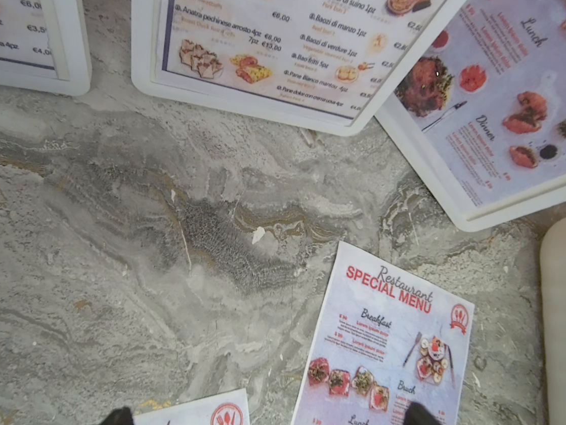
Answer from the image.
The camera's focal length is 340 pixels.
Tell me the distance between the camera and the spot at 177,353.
~0.201 m
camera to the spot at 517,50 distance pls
~0.227 m
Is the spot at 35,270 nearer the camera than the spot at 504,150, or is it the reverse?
the spot at 35,270
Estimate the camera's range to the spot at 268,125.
~0.250 m
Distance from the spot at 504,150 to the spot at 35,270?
~0.307 m
